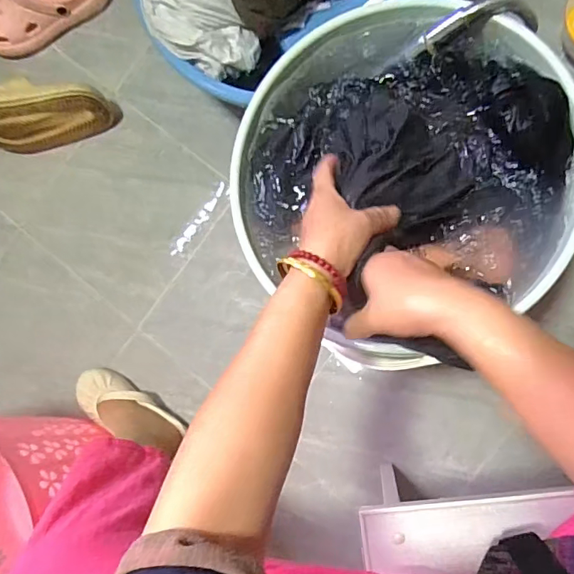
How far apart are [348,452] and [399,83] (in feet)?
1.745

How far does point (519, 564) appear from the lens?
14.62 inches

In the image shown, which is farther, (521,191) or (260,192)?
(260,192)

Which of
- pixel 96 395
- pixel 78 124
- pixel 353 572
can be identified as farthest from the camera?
pixel 78 124

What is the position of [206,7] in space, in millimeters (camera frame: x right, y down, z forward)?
(-100, -376, 747)

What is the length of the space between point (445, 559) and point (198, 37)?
743 mm

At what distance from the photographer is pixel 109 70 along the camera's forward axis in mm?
1035

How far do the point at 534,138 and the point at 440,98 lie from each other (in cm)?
10.5

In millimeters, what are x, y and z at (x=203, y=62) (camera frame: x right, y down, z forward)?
(-109, -314, 769)

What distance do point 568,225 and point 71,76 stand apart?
97.0 centimetres

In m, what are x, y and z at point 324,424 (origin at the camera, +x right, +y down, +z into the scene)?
(0.066, 0.229, 0.758)

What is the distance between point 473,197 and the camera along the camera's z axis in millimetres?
470

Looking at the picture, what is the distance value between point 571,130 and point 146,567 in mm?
498

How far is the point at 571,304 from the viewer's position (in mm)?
696

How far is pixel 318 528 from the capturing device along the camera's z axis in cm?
74.7

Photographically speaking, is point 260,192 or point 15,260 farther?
point 15,260

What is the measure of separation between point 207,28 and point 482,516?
73.4 cm

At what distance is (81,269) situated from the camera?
977mm

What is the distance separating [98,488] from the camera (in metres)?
0.555

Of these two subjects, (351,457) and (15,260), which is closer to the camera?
(351,457)

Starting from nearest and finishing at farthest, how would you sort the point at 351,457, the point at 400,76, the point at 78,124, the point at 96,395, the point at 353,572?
the point at 353,572, the point at 400,76, the point at 351,457, the point at 96,395, the point at 78,124

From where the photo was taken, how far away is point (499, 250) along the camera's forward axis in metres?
0.456

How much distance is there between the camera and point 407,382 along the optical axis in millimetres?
748
